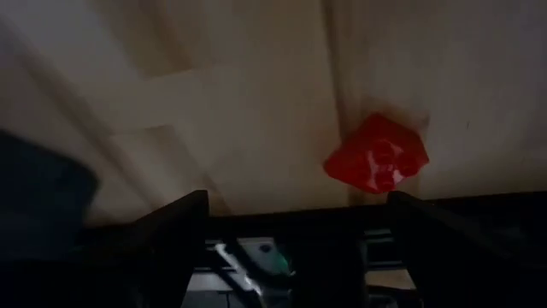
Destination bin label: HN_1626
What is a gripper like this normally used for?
Grasping and moving objects

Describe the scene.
A shiny red object with an angular shape sits on a pale wooden surface. Black gripper parts show along the bottom of the view, and a dark shape is at the left edge.

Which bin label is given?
The bin label is HN_1626.

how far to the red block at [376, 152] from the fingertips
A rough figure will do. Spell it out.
Five centimetres

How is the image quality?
The image is dim and somewhat blurry.

